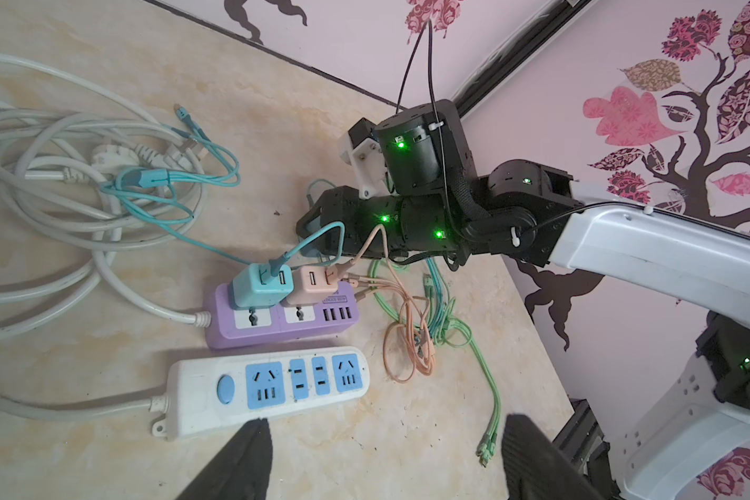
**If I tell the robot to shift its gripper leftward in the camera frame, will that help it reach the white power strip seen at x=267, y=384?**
yes

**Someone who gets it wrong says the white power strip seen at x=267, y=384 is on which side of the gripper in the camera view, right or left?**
right

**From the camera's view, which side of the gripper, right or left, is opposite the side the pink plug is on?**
right

